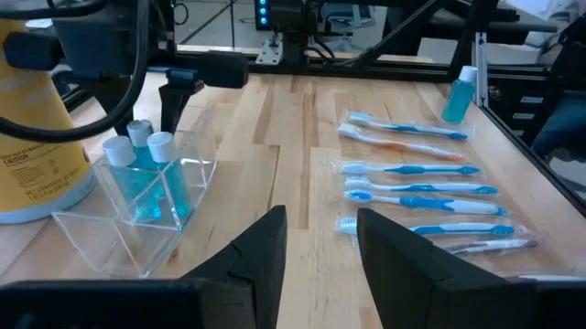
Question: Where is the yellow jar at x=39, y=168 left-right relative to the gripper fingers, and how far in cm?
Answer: 26.3 cm to the left

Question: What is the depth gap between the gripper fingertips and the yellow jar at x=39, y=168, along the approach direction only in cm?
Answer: Approx. 17.3 cm

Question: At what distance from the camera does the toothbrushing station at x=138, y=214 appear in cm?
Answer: Approx. 30.6 cm

